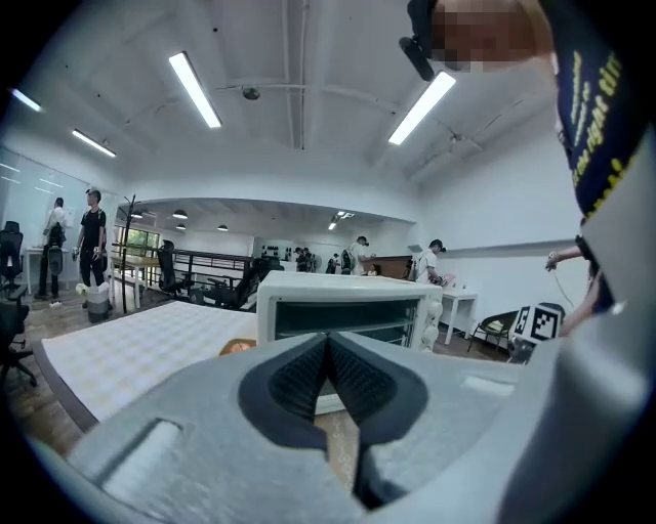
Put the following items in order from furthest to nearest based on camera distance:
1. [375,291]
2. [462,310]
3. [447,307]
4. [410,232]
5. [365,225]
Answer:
[365,225] → [410,232] → [447,307] → [462,310] → [375,291]

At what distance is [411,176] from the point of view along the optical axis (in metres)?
2.959

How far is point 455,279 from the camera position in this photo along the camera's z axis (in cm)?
236.4

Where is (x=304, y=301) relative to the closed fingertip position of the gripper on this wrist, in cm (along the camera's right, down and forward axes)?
(-4.4, 1.7, 13.4)

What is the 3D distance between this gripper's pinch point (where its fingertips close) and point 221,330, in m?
0.650

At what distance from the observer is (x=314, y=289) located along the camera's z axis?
0.797 ft

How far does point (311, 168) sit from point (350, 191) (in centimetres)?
92.7

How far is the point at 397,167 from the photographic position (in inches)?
120.44

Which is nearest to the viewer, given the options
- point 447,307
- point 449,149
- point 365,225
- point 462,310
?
point 449,149

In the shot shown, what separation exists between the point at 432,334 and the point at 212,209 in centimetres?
564.3

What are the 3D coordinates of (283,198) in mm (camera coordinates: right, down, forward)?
(-837, -1160, 2809)

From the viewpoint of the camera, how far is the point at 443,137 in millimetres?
1861

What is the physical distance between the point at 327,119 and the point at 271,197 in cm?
174.8

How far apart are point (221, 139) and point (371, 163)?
134.00 inches

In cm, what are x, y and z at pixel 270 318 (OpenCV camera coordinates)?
(-8.8, 9.4, 22.2)

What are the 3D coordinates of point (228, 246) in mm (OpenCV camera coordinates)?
(-3220, -389, 4537)

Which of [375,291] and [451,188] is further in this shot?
[451,188]

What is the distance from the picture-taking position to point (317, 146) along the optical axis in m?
2.841

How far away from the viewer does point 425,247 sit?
308.8 cm

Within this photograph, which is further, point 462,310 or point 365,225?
point 365,225

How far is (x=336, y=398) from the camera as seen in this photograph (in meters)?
0.257

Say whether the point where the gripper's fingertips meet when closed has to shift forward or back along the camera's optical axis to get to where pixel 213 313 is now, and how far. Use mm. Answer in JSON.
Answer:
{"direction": "forward", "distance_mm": 554}

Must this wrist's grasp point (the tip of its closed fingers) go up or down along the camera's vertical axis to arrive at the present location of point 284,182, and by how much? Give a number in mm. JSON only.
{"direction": "up", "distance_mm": 1538}

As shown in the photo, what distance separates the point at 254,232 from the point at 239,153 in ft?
8.119

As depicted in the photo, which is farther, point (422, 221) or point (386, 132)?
point (422, 221)

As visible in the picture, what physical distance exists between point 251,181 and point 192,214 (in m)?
3.403

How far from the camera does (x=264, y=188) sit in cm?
275.6
